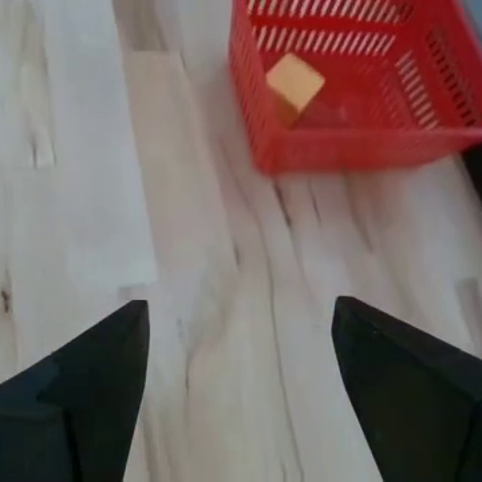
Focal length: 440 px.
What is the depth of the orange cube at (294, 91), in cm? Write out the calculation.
Physical span ≈ 3.0 cm
Edges: (271, 68), (308, 105)
Apparent span = √((308 - 271)² + (105 - 68)²) = 52 px
Distance = focal length · physical span / apparent span = 440 · 3.0 / 52 = 25.4 cm
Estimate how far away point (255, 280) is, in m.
0.24
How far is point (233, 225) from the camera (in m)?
0.24
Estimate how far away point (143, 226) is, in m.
0.23
